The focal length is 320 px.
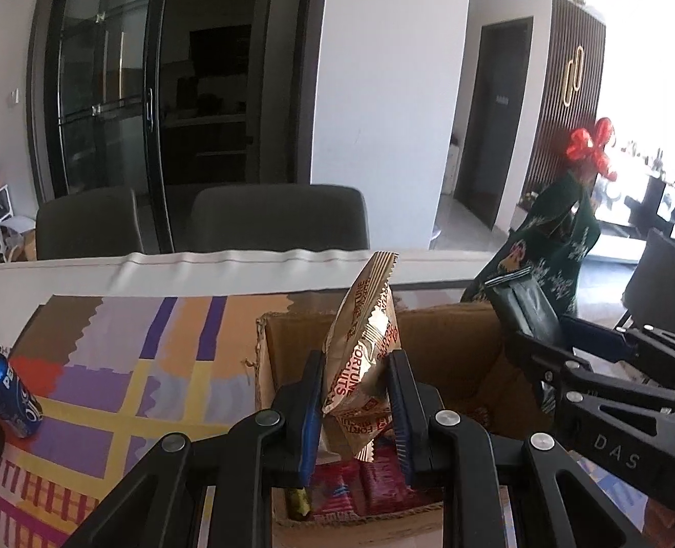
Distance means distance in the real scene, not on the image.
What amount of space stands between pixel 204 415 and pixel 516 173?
274.3 cm

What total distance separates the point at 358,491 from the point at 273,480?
211mm

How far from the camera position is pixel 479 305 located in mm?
246

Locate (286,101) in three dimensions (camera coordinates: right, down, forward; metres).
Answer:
(-0.237, -0.766, 1.235)

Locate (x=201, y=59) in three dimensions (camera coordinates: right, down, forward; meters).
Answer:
(-1.471, -2.258, 2.533)

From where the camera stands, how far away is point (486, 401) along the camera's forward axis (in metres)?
0.301

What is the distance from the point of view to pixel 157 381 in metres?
0.326

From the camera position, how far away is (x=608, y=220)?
7.554 ft

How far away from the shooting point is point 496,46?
7.595 ft

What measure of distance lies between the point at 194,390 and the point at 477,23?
3925 millimetres

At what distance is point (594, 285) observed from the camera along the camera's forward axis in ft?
6.397

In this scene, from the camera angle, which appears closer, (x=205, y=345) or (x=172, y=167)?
(x=205, y=345)

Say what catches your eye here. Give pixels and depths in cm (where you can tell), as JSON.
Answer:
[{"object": "patterned tablecloth", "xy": [120, 372], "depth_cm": 32.5}, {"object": "gold biscuit packet", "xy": [363, 341], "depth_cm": 10.7}, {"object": "cardboard box", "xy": [452, 336], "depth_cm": 25.3}, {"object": "green packet", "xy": [527, 310], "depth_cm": 15.0}, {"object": "blue soda can", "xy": [4, 392]}]

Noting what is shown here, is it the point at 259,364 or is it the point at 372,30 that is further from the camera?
the point at 372,30

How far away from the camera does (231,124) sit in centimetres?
277.5

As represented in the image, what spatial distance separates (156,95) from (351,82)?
2.863 feet

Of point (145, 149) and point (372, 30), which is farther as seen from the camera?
point (145, 149)

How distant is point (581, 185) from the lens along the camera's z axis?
0.324 m
